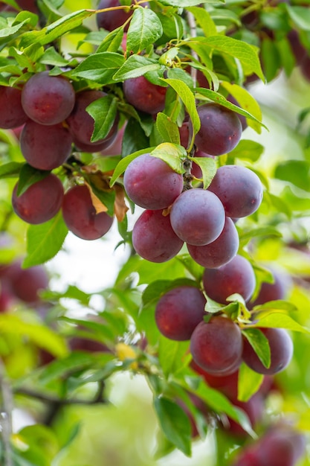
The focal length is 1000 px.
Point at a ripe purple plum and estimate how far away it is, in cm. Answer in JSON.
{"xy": [152, 182], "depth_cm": 59.1}
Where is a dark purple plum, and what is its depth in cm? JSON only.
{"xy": [217, 345], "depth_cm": 67.7}
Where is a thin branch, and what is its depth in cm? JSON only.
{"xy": [63, 400], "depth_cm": 104.3}
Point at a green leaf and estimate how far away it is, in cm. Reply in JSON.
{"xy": [56, 28], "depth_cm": 64.8}
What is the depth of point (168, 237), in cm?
61.4
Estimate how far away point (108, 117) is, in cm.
65.2
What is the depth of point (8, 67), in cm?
65.9
